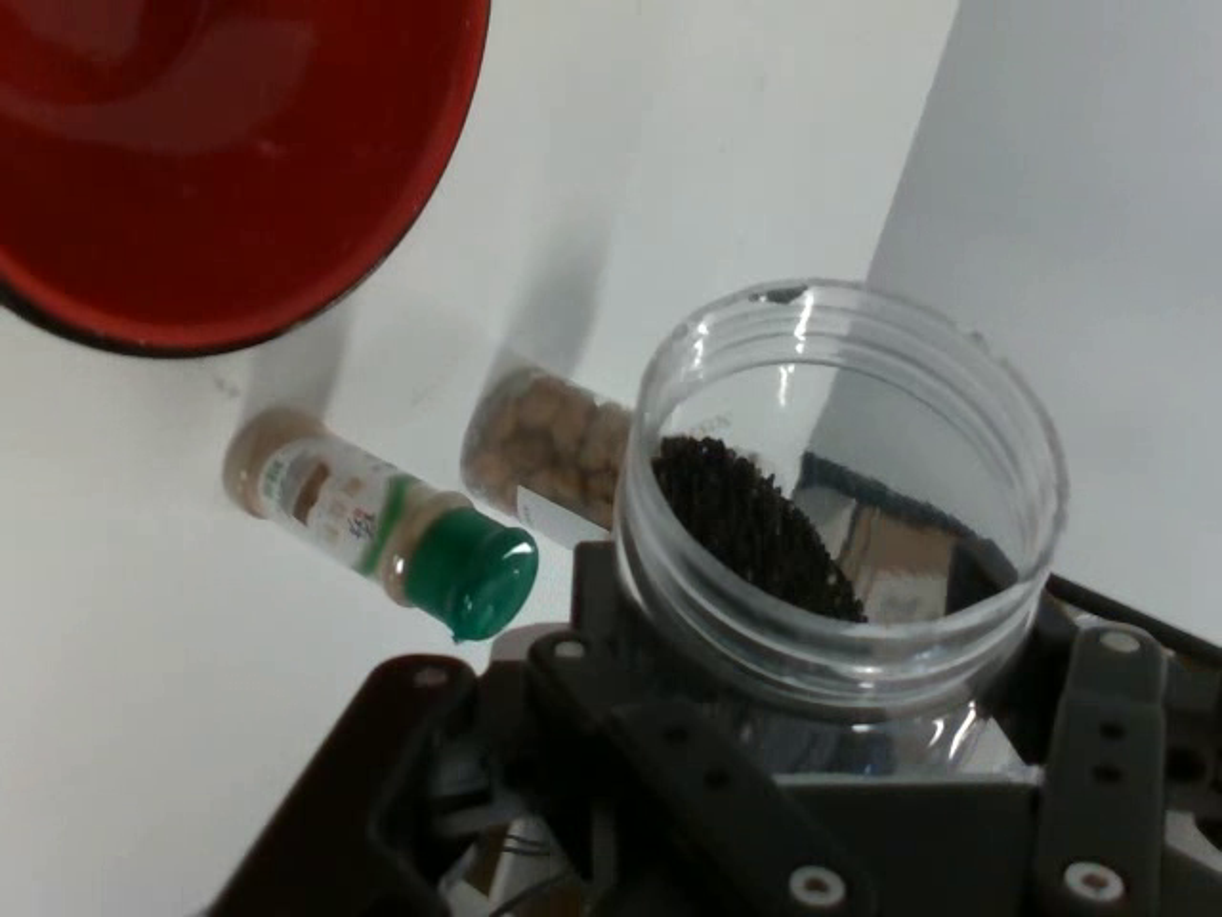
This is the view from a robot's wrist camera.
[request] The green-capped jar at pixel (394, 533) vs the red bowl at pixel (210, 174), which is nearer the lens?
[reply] Comparing the green-capped jar at pixel (394, 533) and the red bowl at pixel (210, 174), the smaller distance from the camera belongs to the red bowl.
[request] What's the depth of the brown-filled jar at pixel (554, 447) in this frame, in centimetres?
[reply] Looking through the camera, the brown-filled jar at pixel (554, 447) is about 46.1 cm away.
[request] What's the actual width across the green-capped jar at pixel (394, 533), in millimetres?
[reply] Measured across, the green-capped jar at pixel (394, 533) comes to 33 mm.
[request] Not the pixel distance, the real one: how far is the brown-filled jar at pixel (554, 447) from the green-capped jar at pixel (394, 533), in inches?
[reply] The Euclidean distance from the brown-filled jar at pixel (554, 447) to the green-capped jar at pixel (394, 533) measures 5.2 in.
